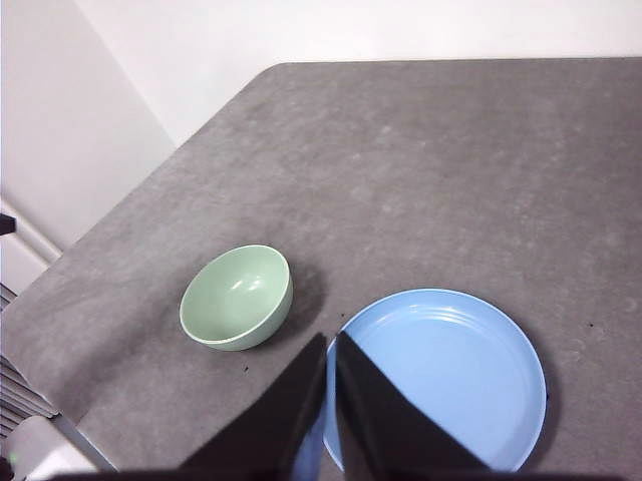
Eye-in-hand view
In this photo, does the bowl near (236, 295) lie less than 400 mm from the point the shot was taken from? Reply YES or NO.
NO
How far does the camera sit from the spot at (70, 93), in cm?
I'd say 127.4 cm.
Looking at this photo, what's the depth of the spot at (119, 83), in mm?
It's 1339 mm away.
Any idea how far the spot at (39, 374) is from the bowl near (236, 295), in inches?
Around 11.4 in, point to point.
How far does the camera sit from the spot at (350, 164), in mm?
Close to 691 mm.
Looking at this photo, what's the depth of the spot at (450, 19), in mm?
The depth is 743 mm.
